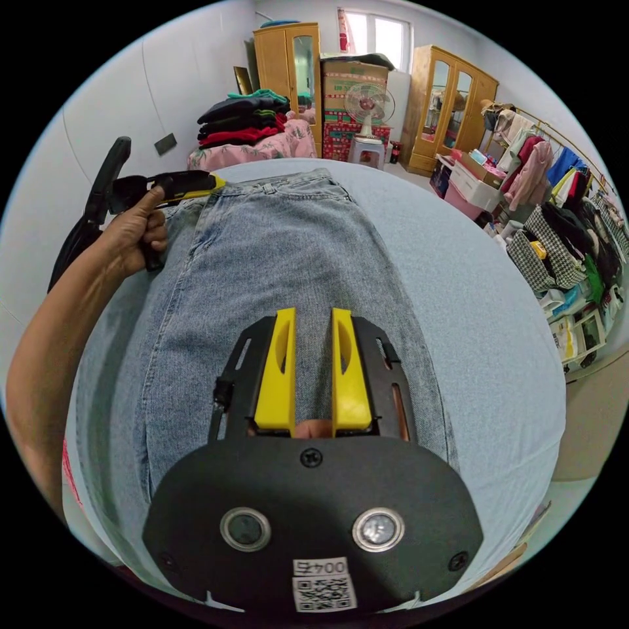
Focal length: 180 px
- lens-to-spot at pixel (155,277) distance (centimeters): 20.3
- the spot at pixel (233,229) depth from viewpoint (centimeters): 22.1
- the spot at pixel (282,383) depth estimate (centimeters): 7.4
